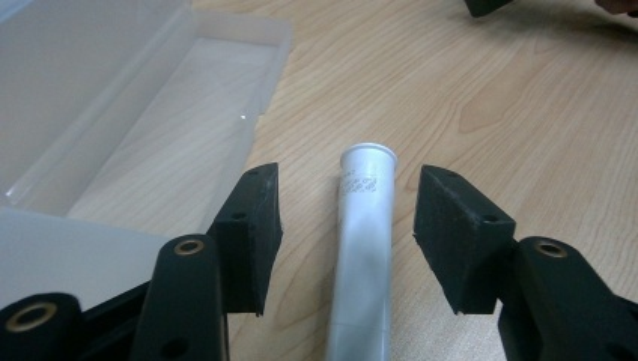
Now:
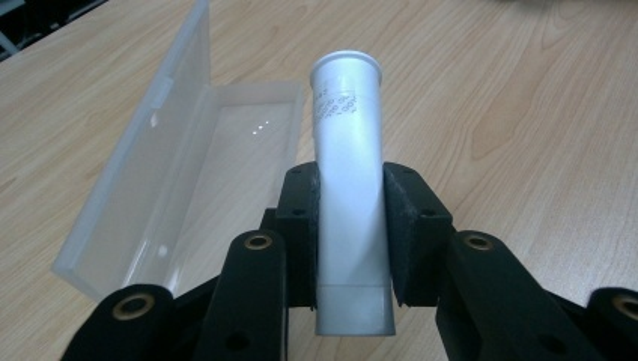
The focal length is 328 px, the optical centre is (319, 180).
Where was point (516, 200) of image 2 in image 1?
[500, 176]
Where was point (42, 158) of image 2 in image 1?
out of view
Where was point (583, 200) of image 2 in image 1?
[566, 187]
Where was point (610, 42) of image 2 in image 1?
[596, 60]
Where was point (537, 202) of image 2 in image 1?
[521, 181]
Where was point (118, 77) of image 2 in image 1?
out of view
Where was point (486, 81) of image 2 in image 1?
[480, 68]
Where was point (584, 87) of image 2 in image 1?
[572, 91]
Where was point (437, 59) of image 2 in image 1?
[433, 40]
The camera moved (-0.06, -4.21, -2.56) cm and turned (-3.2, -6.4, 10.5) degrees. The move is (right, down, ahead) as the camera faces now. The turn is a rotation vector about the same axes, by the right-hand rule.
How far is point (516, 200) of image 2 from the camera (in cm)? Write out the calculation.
Match in image 1: (500, 176)
Lens distortion: small
With the camera's turn undone = (500, 176) rotated by (3.2, 6.4, -10.5) degrees = (546, 118)
Shift in y = 118 - 200 = -82 px
Pixels from centre = 118 - 180 = -62 px
Depth = (focal length * move down - pixels from centre * move ahead) / shift = (328 * (-4.21) - (-62) * (-2.56)) / (-82) = (-1380.88 - 158.72) / (-82) = -1539.6 / (-82) = 18.8 cm
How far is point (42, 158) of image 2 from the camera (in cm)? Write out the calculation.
Match in image 1: out of view, so can't triangulate
Depth ~ 26.2 cm
